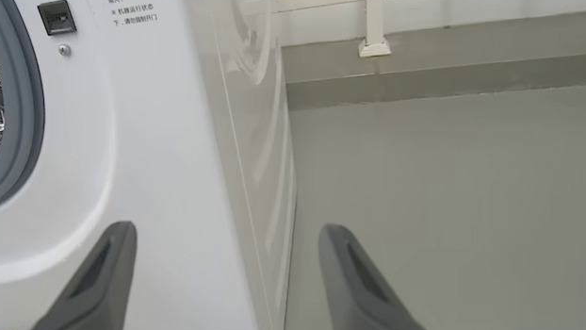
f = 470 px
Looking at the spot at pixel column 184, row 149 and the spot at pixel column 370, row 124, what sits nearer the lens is the spot at pixel column 184, row 149.
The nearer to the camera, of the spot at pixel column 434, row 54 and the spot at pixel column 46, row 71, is the spot at pixel column 46, row 71.
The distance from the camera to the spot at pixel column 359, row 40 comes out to 111.5 cm.
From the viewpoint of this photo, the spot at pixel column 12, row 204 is 38.7 cm away.
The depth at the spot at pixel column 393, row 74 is 100.2 cm.
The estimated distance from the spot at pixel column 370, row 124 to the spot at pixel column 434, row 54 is 22.6 cm.
